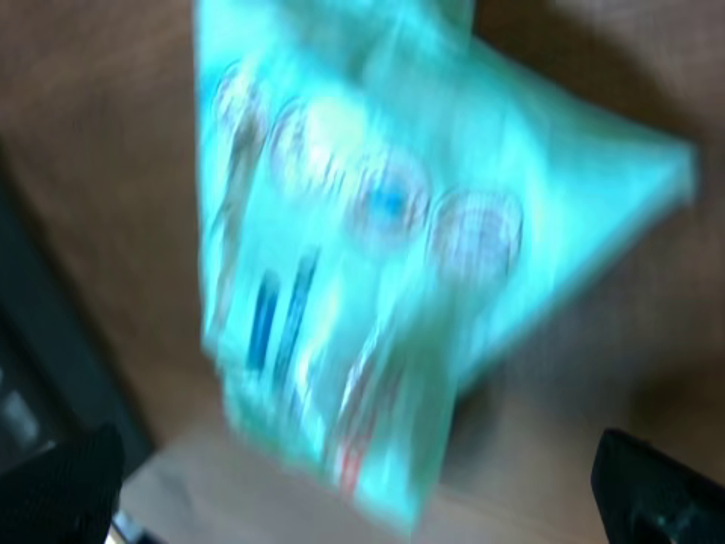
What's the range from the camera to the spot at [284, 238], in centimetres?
The camera is 8.6 cm from the spot at [284, 238].
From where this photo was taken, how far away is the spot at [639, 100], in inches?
About 2.7 in from the camera.
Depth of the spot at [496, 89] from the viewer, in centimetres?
It's roughly 6.1 cm from the lens.
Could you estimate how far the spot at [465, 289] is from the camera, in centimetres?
7.5 cm, roughly.
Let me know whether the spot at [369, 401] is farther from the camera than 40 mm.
Yes.
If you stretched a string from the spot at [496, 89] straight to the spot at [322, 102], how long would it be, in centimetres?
I get 2.4 cm.
